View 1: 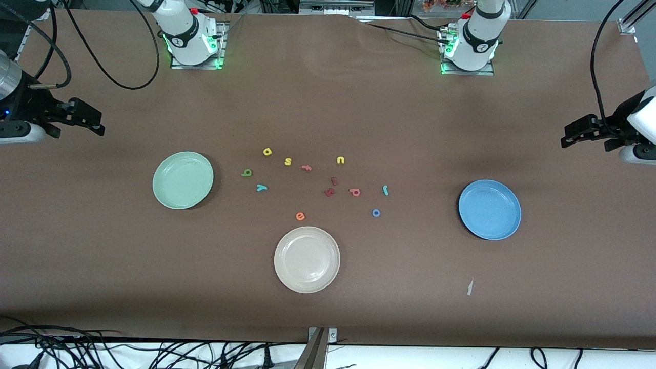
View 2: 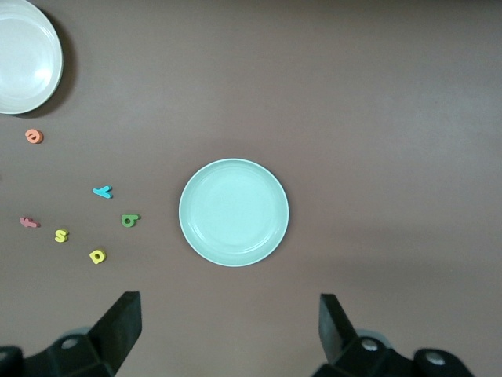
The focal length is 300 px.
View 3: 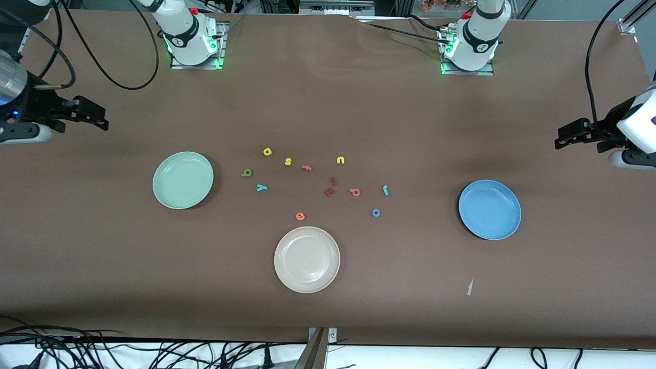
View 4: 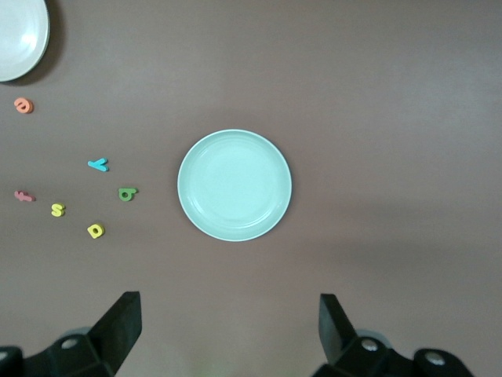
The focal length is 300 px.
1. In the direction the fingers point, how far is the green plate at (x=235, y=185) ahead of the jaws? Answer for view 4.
approximately 0.388 meters
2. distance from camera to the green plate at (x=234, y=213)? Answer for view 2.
approximately 0.566 meters
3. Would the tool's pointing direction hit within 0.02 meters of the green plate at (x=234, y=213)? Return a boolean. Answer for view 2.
false
